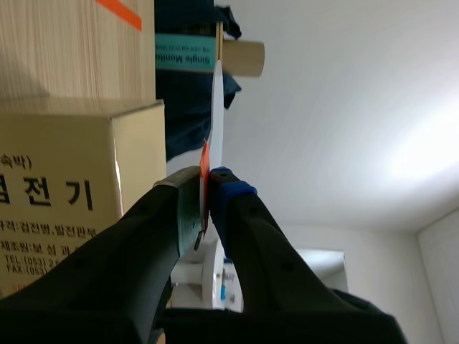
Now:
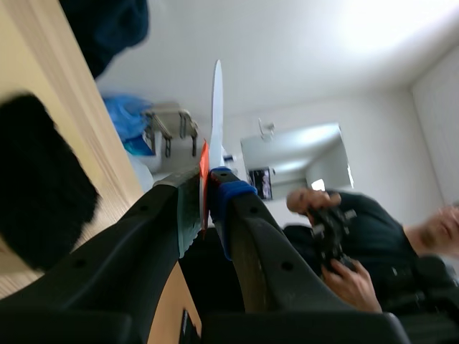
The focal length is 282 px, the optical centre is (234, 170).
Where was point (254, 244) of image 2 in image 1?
on the gripper
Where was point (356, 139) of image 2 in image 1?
[359, 272]
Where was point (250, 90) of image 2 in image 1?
[265, 201]
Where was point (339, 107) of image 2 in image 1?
[346, 236]
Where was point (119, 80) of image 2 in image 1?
hidden
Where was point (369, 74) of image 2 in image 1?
[378, 213]
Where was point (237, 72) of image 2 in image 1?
[257, 182]
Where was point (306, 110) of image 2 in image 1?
[313, 232]
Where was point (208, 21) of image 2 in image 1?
[245, 137]
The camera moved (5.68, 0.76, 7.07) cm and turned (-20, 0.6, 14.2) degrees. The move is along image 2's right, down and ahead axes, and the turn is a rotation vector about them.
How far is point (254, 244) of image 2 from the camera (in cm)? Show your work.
In image 1: it moves with the camera, so can't triangulate
Depth ≈ 7.4 cm
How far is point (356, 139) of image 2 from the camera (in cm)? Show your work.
In image 1: (359, 272)
Lens distortion: small
Without the rotation = (359, 272) rotated by (20, -0.6, -14.2) degrees = (359, 139)
Shift in x = 359 − 356 = 3 px, too small to triangulate
Depth ≈ 243.4 cm
